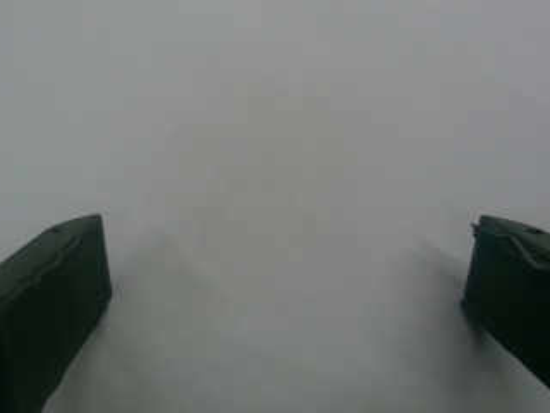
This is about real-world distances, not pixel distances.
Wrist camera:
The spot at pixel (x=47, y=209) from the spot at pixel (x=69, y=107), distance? 1.5 in.
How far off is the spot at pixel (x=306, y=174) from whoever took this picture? 4.5 in.
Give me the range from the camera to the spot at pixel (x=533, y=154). 4.8 in.
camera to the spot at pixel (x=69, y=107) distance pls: 4.8 in.
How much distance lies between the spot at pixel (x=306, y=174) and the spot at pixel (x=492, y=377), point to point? 2.7 in.
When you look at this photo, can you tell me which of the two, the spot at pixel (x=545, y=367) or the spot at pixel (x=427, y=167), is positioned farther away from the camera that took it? The spot at pixel (x=427, y=167).
